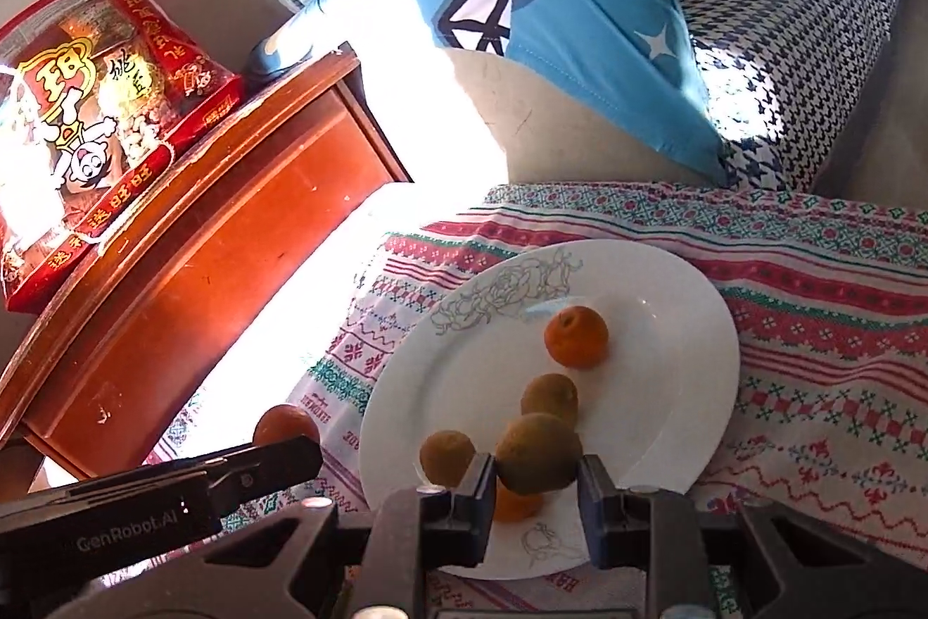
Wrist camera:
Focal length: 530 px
Suppose you stand behind the camera facing the same way. Which shoulder, right or left, is the white plate at (655, 408) farther from? Return JSON.
Answer: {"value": "left"}
Would the orange at (577, 335) need a longer hook than the kiwi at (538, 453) to pull it in to the camera? Return JSON.
Answer: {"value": "yes"}
Would the camera flash's light be stronger by the time it reached the kiwi than at the orange at (577, 335)? Return JSON.
Answer: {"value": "yes"}
